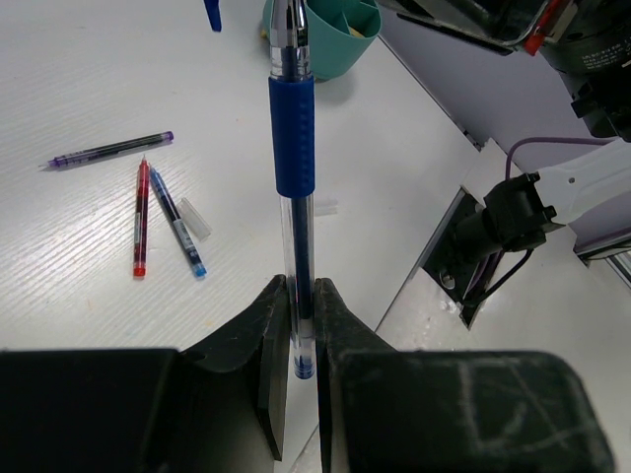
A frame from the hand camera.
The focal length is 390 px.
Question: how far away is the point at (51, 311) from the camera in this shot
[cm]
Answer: 29.0

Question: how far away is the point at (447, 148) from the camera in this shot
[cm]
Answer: 66.7

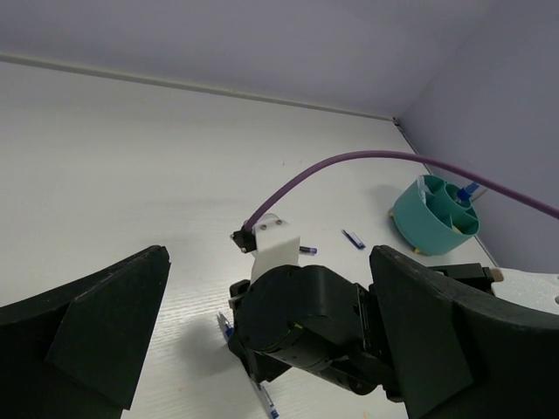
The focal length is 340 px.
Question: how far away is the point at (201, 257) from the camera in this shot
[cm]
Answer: 46.7

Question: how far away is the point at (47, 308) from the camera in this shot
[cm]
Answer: 8.0

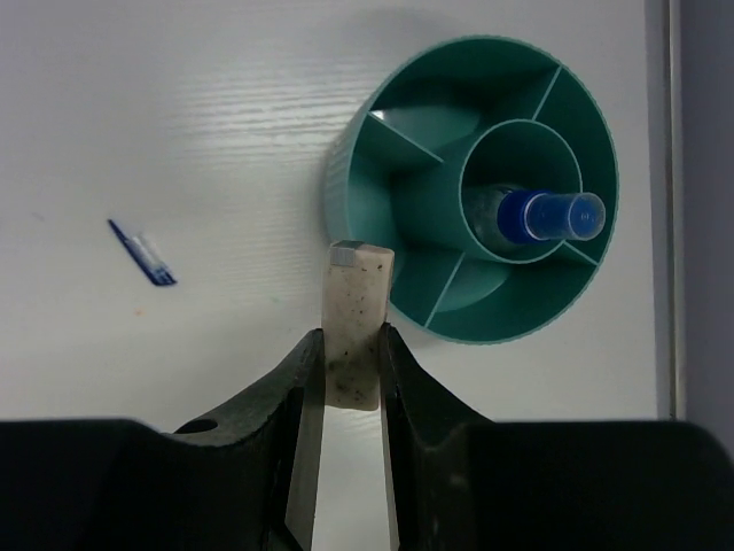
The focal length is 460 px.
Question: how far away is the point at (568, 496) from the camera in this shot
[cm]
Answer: 3.1

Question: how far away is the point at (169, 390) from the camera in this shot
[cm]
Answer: 28.1

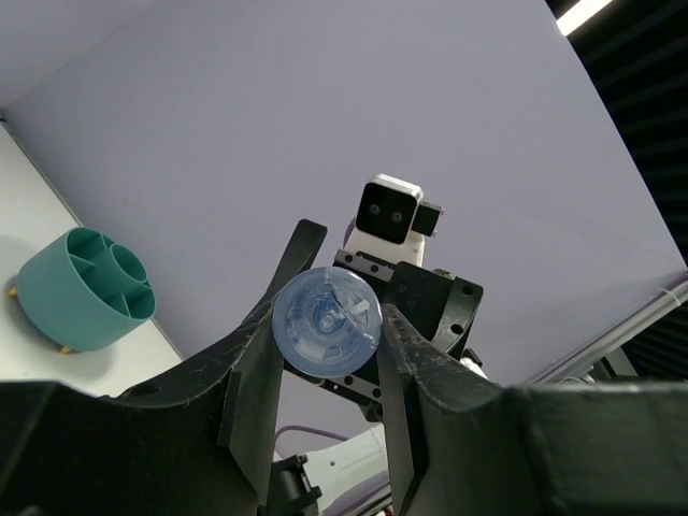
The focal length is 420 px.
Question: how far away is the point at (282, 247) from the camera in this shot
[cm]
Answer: 81.5

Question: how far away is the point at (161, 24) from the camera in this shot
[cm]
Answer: 76.6

